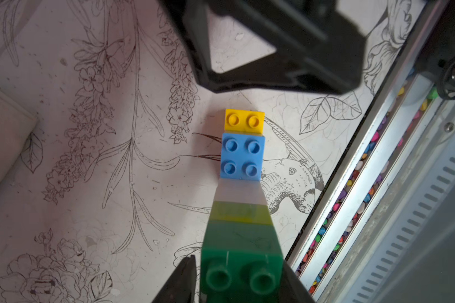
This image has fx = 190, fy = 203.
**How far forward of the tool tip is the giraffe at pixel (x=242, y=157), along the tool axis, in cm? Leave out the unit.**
6.4

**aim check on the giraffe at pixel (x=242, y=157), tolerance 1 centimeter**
No

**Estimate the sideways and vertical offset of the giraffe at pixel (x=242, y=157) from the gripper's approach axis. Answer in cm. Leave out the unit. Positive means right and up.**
0.6, 2.9

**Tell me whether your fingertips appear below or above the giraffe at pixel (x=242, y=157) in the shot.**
Below

